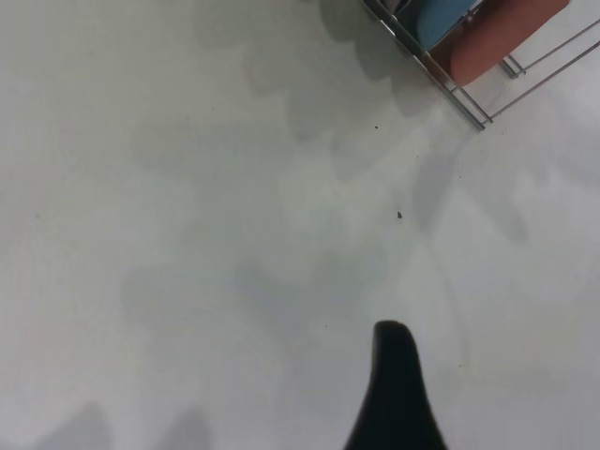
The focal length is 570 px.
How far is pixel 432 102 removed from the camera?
43.5 cm

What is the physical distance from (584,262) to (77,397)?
0.395 meters

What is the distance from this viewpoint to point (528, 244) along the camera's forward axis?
17.27 inches

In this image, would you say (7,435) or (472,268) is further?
(472,268)

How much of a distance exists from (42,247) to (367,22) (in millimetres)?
285

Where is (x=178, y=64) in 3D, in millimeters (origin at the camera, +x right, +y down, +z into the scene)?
(-73, -96, 328)

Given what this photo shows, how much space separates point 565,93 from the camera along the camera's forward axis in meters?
0.547

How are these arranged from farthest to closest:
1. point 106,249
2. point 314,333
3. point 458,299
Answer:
1. point 458,299
2. point 314,333
3. point 106,249

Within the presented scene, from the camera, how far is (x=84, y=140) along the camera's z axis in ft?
0.937

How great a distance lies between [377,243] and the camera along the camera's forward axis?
359 mm

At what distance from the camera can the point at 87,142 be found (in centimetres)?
28.6

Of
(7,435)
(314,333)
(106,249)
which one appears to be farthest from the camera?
(314,333)

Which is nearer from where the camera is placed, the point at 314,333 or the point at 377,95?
the point at 314,333

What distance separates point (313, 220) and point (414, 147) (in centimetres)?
11.3

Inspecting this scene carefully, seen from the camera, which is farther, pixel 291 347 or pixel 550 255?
pixel 550 255

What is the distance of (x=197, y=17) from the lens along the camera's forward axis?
13.66 inches

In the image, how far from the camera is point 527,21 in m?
0.349

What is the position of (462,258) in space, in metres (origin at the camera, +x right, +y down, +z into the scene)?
(0.107, 0.018, 0.396)

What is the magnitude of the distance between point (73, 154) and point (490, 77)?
353mm

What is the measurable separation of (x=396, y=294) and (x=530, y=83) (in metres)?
0.279

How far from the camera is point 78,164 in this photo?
280 millimetres

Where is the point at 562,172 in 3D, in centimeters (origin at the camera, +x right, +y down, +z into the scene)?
(21.9, -5.2, 49.7)
